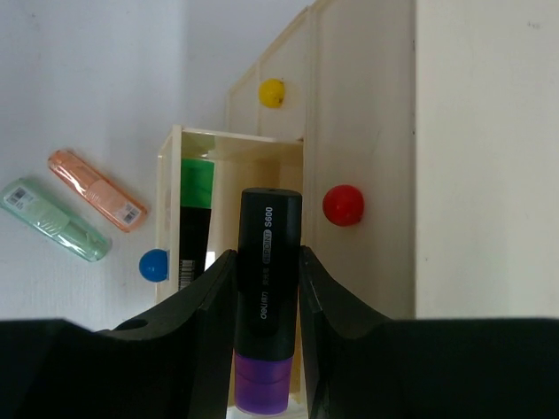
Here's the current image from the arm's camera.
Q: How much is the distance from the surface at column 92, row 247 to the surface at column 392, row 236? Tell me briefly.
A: Just about 24.4 centimeters.
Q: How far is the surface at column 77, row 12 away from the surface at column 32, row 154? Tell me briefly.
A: 12.3 centimeters
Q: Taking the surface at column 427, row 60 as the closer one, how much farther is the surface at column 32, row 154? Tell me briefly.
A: 14.3 centimeters more distance.
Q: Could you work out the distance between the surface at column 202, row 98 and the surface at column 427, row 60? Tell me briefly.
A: Around 24.5 centimeters.
